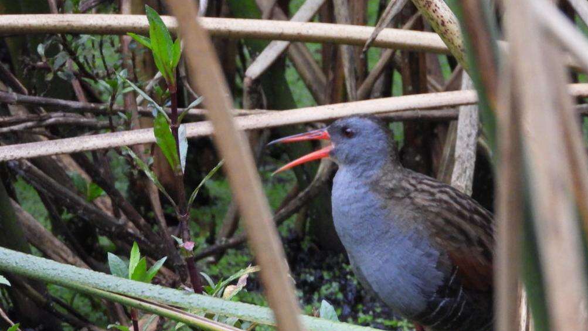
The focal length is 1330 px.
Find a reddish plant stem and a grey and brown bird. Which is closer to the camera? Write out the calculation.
Reddish plant stem: pixel (182, 191), depth ~ 61.0 cm
Grey and brown bird: pixel (407, 235), depth ~ 76.2 cm
Comparison: 61.0 < 76.2
Closer: reddish plant stem
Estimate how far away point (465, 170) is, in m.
0.837
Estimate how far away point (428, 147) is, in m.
0.952
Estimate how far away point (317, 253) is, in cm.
93.7
